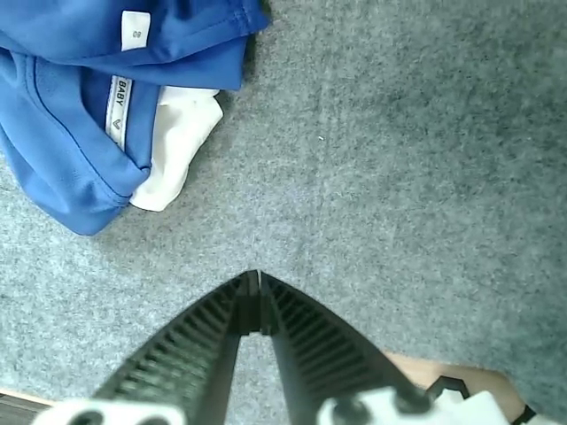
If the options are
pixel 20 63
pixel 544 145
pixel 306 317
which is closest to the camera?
pixel 306 317

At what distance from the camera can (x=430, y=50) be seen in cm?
21.9

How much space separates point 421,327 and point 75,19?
0.24 metres

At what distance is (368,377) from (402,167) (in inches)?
6.59

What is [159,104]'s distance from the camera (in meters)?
0.22

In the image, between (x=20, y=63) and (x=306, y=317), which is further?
(x=20, y=63)

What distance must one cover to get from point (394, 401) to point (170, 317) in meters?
0.23

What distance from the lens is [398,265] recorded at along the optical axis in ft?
0.79

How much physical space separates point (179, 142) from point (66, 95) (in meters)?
0.06

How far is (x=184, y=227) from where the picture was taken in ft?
0.87

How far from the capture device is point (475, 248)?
0.761 ft

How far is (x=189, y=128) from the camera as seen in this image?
230 mm

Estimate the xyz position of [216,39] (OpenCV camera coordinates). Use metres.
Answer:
(-0.035, -0.093, 0.214)

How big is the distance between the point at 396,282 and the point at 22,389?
0.966 ft

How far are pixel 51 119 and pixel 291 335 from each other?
0.18 meters

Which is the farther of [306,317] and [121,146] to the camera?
[121,146]

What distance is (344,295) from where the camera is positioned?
0.823ft

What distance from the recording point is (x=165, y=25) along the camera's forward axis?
205mm

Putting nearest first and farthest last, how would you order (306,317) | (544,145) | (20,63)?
(306,317), (20,63), (544,145)

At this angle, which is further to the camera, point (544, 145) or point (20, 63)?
point (544, 145)

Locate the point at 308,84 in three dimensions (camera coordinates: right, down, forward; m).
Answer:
(0.016, -0.076, 0.235)

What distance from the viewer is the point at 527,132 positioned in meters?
0.22

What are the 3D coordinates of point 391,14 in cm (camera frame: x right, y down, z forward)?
(6.0, -10.9, 21.9)
